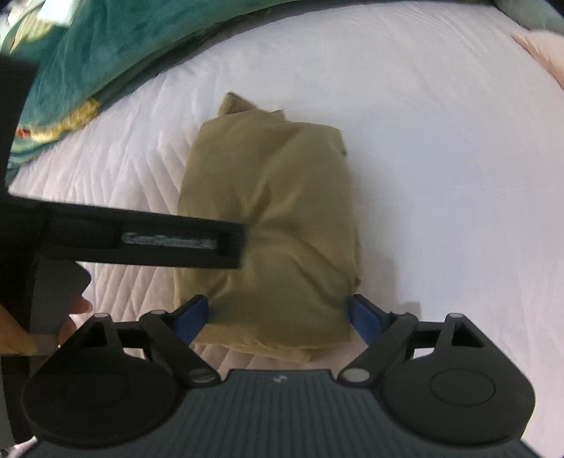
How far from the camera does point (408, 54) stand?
0.820ft

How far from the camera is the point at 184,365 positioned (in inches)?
2.37

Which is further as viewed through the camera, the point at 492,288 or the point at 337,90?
the point at 337,90

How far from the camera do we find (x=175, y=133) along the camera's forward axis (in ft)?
0.875

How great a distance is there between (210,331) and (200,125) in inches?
9.05

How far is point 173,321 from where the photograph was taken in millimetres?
92

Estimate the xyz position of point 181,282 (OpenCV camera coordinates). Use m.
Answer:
(-0.058, 0.023, 0.137)

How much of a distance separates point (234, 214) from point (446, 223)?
0.516 feet

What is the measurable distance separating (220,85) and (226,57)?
0.079 meters

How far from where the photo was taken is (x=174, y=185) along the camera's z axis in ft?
0.782

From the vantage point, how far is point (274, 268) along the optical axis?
0.122m

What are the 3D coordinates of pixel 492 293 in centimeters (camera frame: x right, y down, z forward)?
(15.6, 4.0, 15.0)

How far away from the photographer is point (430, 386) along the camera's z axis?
4.8cm

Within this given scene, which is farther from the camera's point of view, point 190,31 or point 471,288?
point 190,31

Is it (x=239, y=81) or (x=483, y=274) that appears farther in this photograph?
(x=239, y=81)

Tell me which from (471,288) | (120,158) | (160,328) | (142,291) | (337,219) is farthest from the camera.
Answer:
(120,158)

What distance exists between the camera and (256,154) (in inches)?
5.22

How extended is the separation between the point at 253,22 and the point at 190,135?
0.952 feet

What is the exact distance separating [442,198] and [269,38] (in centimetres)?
33.8

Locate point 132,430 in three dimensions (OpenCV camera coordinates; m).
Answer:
(-0.030, 0.037, 0.035)

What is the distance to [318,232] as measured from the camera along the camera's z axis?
124 mm

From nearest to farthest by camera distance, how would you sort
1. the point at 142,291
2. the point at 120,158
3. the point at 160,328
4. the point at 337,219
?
the point at 160,328, the point at 337,219, the point at 142,291, the point at 120,158

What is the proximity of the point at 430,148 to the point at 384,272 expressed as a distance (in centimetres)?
12.5
